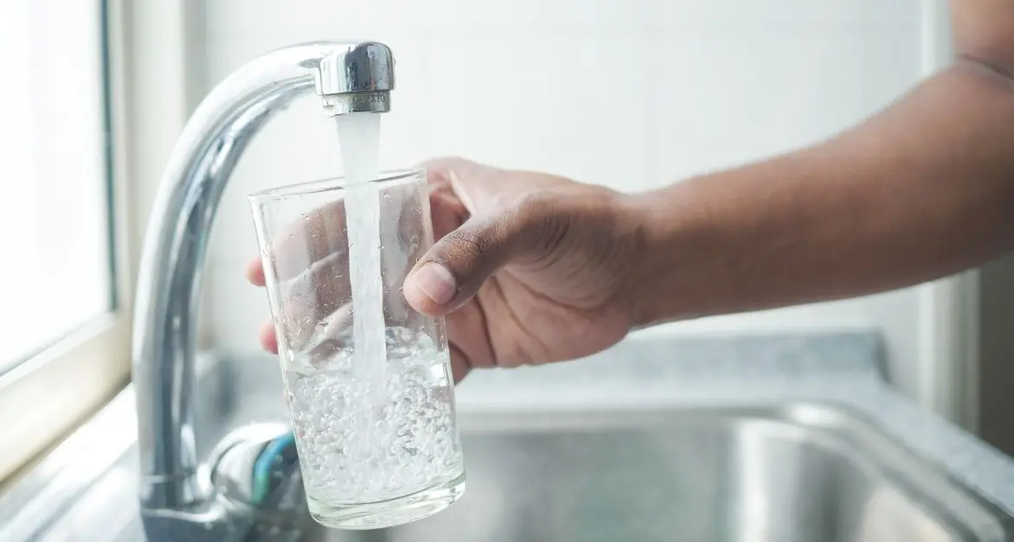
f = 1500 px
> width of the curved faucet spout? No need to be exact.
25 millimeters
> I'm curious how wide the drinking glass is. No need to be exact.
63 millimeters
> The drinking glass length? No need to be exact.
135 millimeters
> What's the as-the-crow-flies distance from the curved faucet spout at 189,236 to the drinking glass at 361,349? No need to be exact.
125 millimeters
